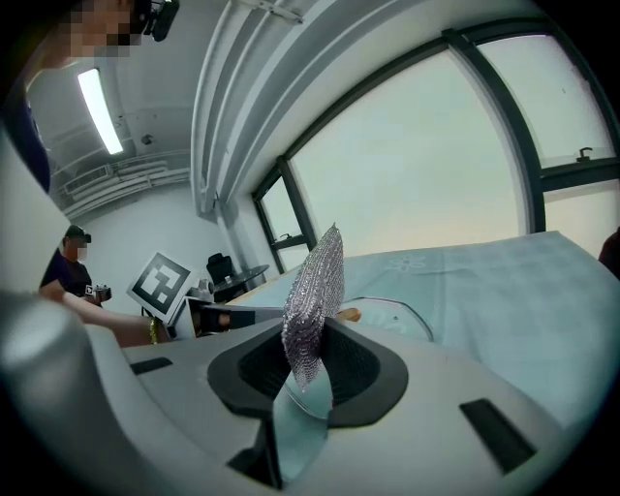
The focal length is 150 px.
[request] how about the spot at pixel (x=246, y=165), is it farther than 670 millimeters from the camera
Reply YES or NO.
[reply] YES.
[request] Give me the depth of the spot at pixel (x=239, y=158).
[reply] 1456 millimeters, roughly.
[request] distance from camera to the spot at pixel (x=414, y=181)?
[reply] The camera is 720 millimeters from the spot at pixel (x=414, y=181).
[request] From this vantage point, how far off is the spot at pixel (x=388, y=271)?
[reply] About 493 millimeters from the camera.
[request] Distance of the spot at pixel (x=413, y=145) relative to the spot at pixel (x=239, y=158)?
[reply] Straight line: 1677 millimeters.
